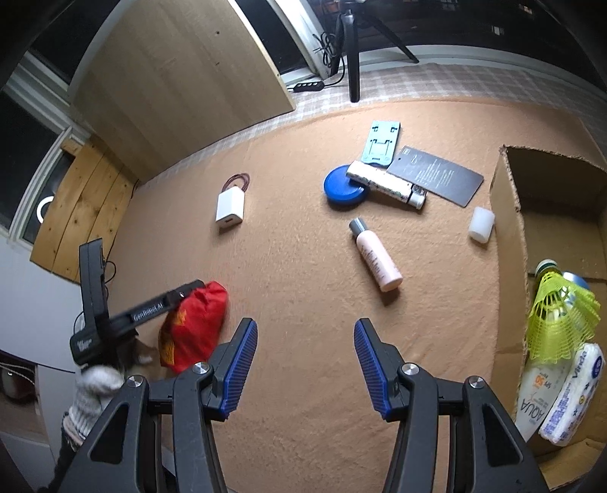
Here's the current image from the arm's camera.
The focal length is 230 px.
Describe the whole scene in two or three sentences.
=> A surface covered in brown paper holds several small items, including a pink bottle, a round blue object, a dark card and a white charger-like block with a cord. A cardboard box with various items inside stands on the right, and two black gripper fingers with blue pads reach in from the bottom. On the left, another black gripper device is at a red bag-like item, and a tripod stands in the background.
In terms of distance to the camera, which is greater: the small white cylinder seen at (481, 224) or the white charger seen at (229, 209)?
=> white charger
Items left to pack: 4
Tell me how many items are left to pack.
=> There are 4 items left to pack.
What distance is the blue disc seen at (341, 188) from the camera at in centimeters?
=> 24.4
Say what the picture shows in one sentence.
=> The picture shows a wide-angle view of black grippers over a brown paper-covered surface with scattered small items and an open cardboard box.
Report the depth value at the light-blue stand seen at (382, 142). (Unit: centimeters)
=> 25.4
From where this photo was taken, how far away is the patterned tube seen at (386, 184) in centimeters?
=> 21.7
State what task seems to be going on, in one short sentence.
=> Small items seem to be getting sorted or packed into a cardboard box using grippers.
